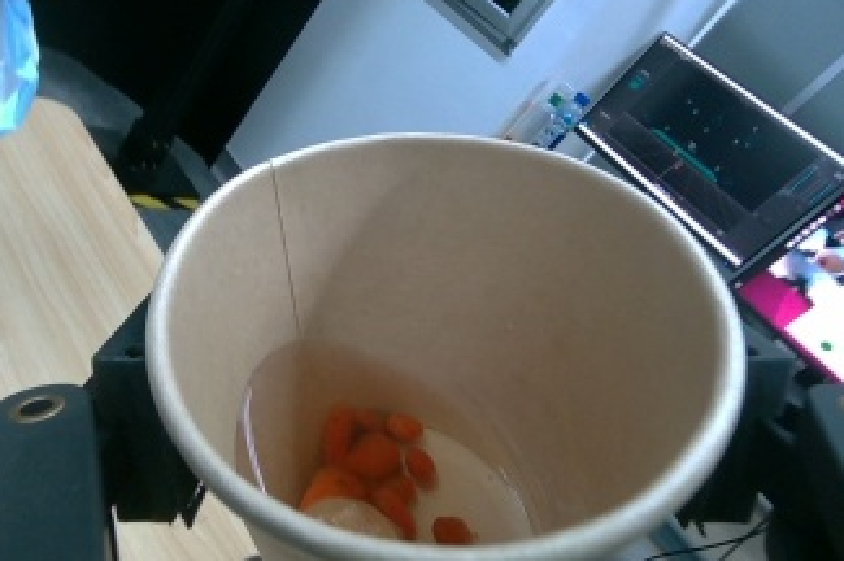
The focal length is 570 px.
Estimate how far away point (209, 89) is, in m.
1.716
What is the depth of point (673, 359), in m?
0.076
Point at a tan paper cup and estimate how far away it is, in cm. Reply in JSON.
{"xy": [447, 255], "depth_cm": 11.5}
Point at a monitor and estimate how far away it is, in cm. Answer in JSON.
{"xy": [697, 141], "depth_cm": 151.8}
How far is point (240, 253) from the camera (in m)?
0.090
